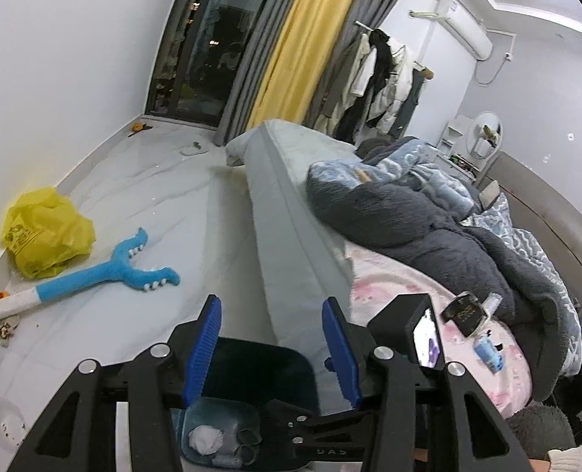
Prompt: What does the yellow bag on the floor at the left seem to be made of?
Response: Thin plastic

Prompt: the depth at the bed at <382, 277>? [inches] Roughly is fine.
Response: 15

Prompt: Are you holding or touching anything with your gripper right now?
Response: No, your gripper's fingers are open and don't appear to be holding anything.

Prompt: What's the range from the camera to point <463, 323>? [inches] Roughly is fine.
Response: 14

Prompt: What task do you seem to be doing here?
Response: Putting trash in a bin

Prompt: Estimate the distance from the camera to point <227, 217>. [inches] Roughly is fine.
Response: 46

